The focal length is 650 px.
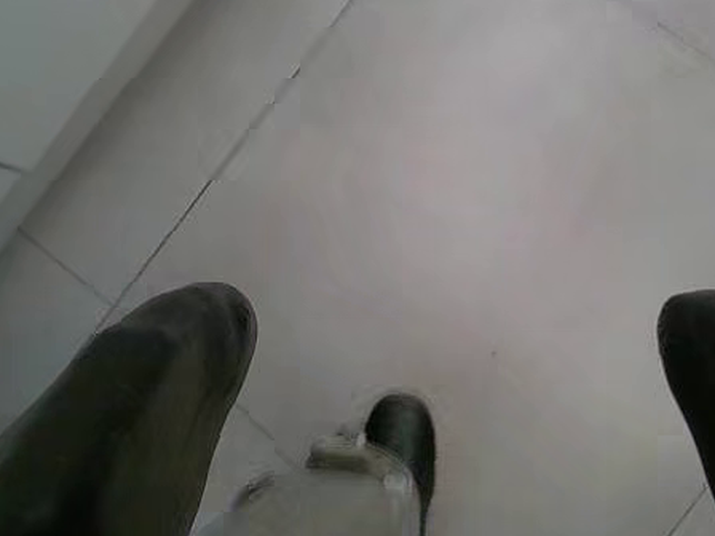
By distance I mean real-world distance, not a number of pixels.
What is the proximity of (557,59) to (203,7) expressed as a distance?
35.3 cm

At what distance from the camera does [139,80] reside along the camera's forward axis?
66.2 cm

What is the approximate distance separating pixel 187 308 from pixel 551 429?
576 mm

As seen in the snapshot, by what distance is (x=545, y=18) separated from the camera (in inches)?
23.58

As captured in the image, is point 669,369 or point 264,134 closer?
point 669,369

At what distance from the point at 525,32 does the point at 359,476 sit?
1.467 feet

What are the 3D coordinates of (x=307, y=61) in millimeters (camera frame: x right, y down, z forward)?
(-49, -204, 637)

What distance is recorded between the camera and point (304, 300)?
642mm

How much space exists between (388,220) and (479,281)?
10.5cm

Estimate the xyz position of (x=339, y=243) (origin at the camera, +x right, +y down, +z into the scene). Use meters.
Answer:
(-0.017, -0.024, 0.635)

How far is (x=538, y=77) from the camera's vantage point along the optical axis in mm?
601

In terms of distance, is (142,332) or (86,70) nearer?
(142,332)

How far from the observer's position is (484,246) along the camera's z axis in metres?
0.611

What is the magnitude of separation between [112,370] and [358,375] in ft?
1.867

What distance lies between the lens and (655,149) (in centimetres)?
58.7

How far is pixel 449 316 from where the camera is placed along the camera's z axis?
618 mm

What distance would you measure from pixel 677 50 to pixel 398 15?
0.267 metres

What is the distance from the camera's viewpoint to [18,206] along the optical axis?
657mm

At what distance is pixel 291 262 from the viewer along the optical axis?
25.38 inches

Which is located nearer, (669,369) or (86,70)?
(669,369)

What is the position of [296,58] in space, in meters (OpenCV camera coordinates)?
(-0.060, -0.208, 0.639)
